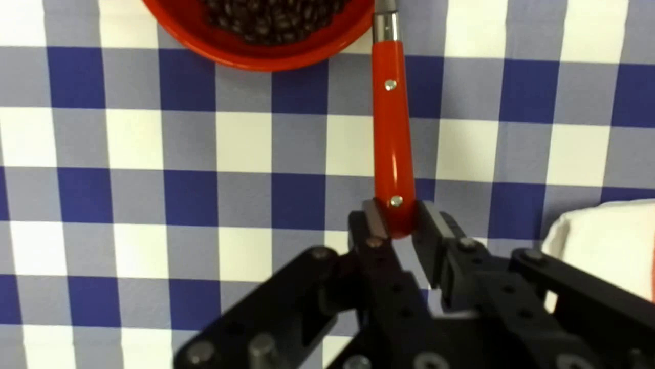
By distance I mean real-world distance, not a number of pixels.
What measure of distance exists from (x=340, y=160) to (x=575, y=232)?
179mm

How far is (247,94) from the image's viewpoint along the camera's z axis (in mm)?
270

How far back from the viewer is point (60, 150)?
28.0 cm

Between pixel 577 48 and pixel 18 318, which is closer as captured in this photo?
pixel 577 48

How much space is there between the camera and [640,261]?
0.908 feet

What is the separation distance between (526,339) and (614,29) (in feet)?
0.891

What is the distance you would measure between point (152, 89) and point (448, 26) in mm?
213

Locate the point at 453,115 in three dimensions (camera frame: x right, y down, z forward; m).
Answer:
(0.090, -0.049, 0.268)

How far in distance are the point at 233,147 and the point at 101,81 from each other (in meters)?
0.106

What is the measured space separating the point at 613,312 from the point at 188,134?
260 mm

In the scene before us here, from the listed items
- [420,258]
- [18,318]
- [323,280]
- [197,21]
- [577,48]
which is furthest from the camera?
[18,318]

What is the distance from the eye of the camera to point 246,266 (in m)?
0.289

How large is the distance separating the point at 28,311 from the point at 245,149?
0.221 metres

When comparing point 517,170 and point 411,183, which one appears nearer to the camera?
point 411,183

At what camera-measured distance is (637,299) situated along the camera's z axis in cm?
10.4

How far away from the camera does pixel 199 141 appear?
0.905 ft

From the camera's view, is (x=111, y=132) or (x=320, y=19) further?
(x=111, y=132)

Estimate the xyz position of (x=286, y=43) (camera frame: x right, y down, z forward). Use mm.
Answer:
(-27, -92, 247)

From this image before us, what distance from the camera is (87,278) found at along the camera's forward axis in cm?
29.5

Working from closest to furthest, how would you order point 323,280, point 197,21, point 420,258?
point 323,280 < point 420,258 < point 197,21

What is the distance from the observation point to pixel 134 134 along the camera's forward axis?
277 mm

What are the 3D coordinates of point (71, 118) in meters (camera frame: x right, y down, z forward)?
(-0.188, -0.049, 0.276)

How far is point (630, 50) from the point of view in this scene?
0.258 m
